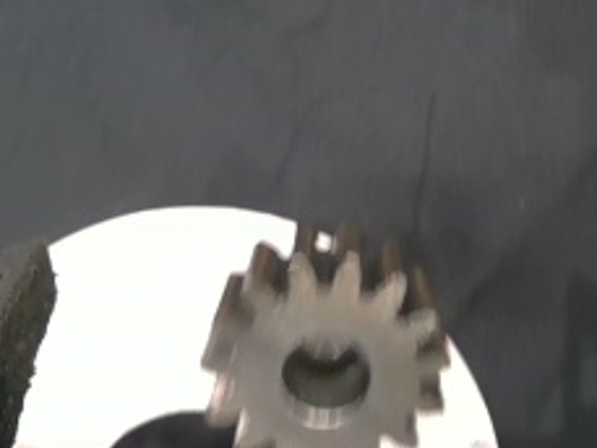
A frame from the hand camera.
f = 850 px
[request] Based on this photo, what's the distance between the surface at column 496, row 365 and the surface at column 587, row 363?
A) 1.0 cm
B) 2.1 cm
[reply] B)
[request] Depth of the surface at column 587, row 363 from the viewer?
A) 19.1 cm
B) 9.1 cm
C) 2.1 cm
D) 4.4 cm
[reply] A)
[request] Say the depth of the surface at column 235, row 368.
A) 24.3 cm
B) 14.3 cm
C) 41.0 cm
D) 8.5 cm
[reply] B)
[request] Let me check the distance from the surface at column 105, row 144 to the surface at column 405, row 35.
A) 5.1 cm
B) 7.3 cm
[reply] B)
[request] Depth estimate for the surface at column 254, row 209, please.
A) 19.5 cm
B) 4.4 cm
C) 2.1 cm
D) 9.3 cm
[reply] A)
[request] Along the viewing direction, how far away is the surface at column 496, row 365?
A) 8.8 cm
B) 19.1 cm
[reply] B)
